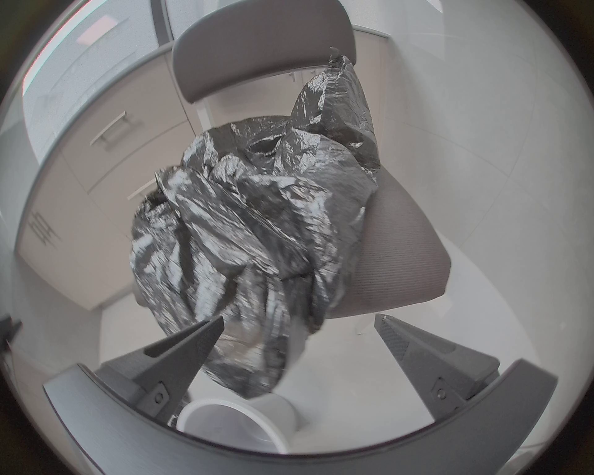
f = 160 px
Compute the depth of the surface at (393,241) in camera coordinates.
124 millimetres

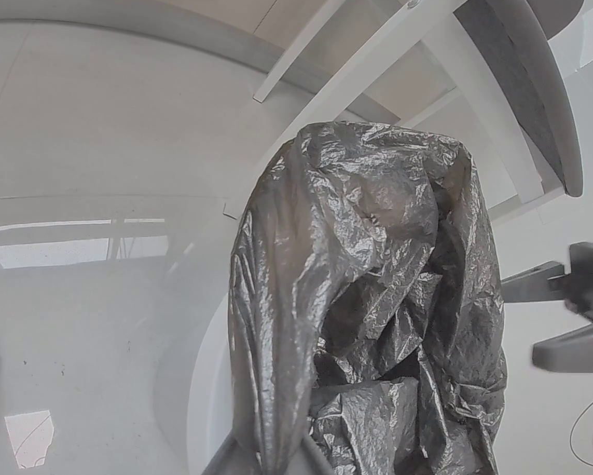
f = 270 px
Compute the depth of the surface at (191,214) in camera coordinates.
388 millimetres

